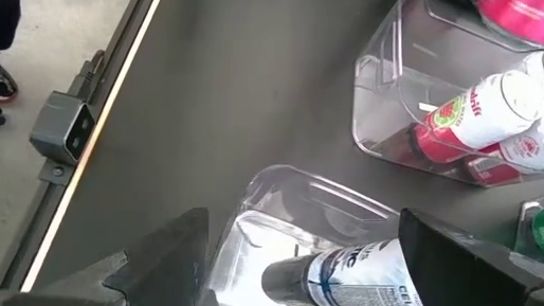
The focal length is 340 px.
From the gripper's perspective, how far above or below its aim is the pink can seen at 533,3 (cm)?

7.6 up

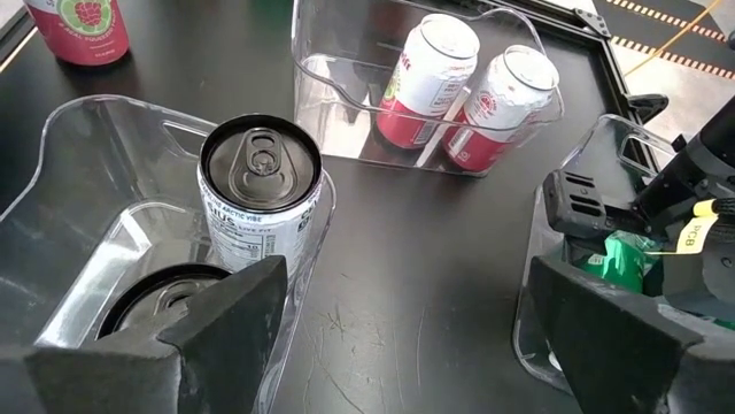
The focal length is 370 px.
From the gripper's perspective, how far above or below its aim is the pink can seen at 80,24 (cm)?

9.1 up

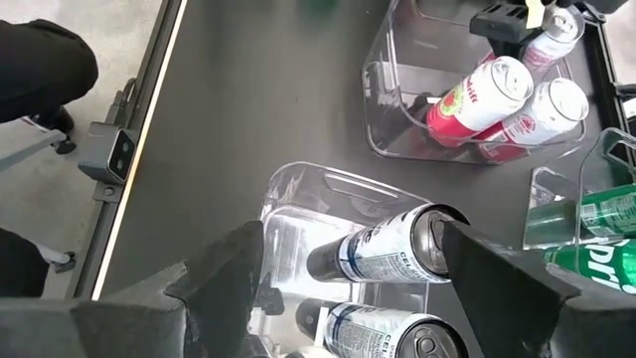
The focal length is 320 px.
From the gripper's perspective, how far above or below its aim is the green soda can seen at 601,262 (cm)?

15.2 down

